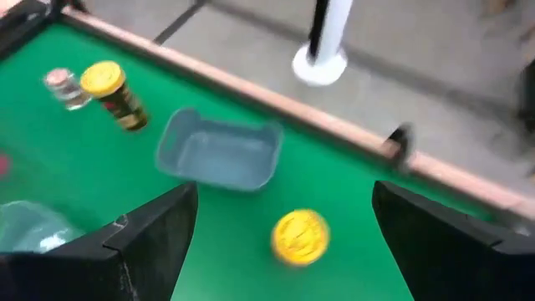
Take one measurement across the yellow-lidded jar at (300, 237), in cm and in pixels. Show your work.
True size ≈ 5.4 cm
Opposite edges: (300, 209), (300, 266)
Size in pixels = 266 - 209 = 57 px
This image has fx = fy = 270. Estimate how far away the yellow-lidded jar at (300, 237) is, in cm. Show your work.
Distance from the camera = focal length * true size / size in pixels = 270 * 5.4 / 57 = 25.6 cm
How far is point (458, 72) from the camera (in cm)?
159.2
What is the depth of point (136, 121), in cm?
42.0
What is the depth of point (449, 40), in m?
1.707
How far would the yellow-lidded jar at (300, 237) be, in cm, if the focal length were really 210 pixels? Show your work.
Distance from the camera = focal length * true size / size in pixels = 210 * 5.4 / 57 = 19.9 cm
